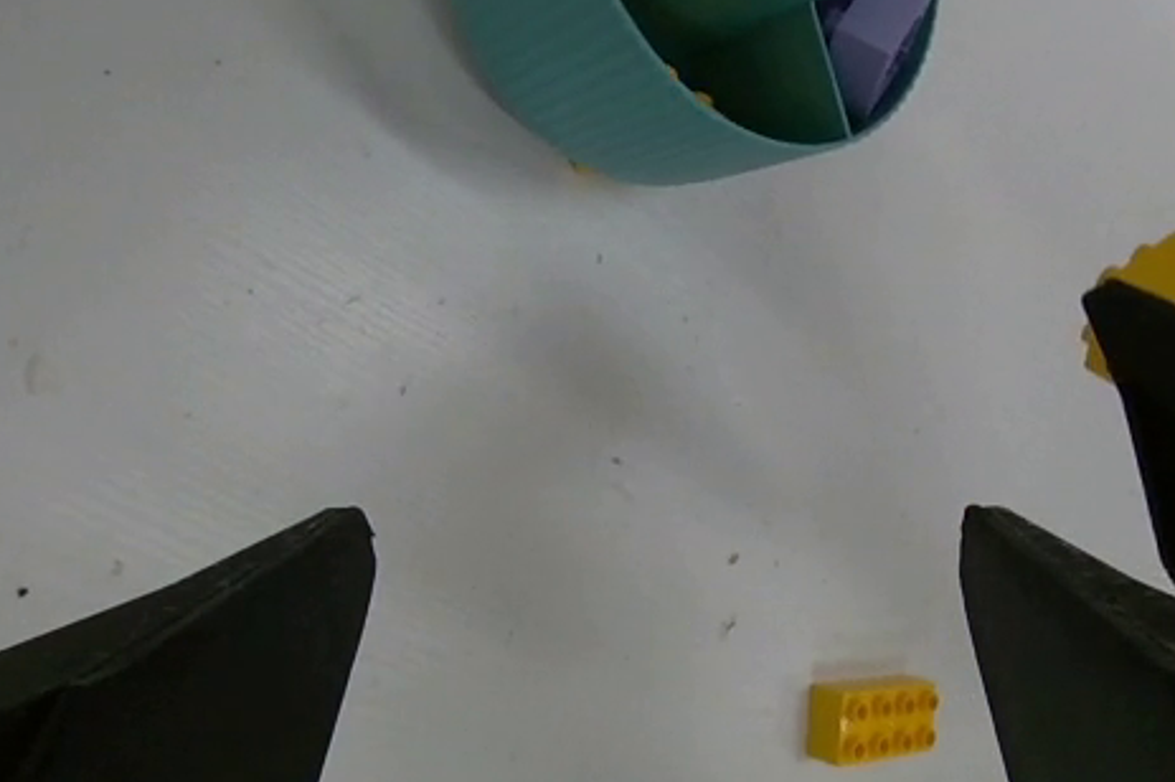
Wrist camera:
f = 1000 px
[request] Should a planner that only sees the right half of the picture be able to grasp the yellow brick seen at (869, 722)? Answer in JSON.
[reply] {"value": "yes"}
[request] In a depth map where nearer surfaces are rendered brighter, which of the purple brick seen at (874, 36) or the yellow brick seen at (869, 722) would appear brighter? Answer in JSON.
[reply] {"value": "the purple brick"}
[request] If they were matching objects, which would take up fewer pixels in this wrist-camera shot, the yellow brick seen at (869, 722) or the purple brick seen at (874, 36)? Answer in JSON.
[reply] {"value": "the yellow brick"}
[request] Would nudging the camera rightward bring the purple brick seen at (874, 36) closer to the middle of the view? Answer in JSON.
[reply] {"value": "yes"}
